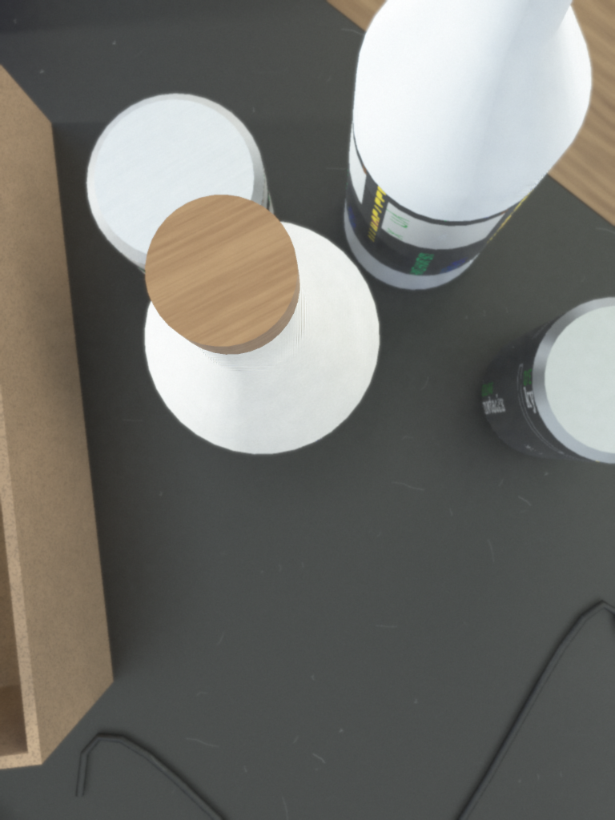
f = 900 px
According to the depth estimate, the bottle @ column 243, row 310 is 17.6 centimetres from the camera.
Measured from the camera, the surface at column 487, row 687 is 47.0 centimetres away.
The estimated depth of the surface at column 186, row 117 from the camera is 37.1 centimetres.
